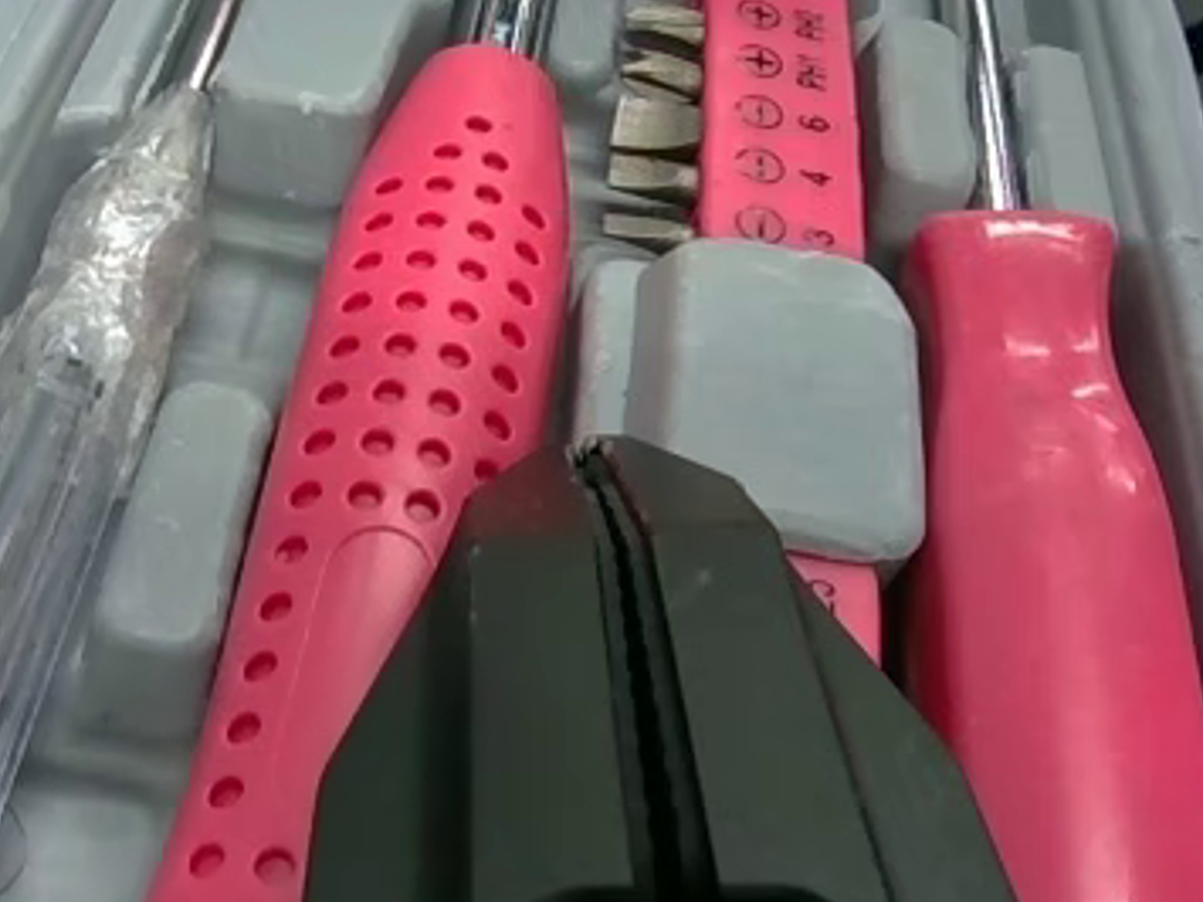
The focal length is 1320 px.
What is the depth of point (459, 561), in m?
0.084
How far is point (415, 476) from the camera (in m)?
0.101
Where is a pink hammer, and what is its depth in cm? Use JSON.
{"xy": [388, 473], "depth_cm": 10.0}
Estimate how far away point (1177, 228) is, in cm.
13.4
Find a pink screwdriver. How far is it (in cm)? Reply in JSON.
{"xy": [1069, 578], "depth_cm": 10.1}
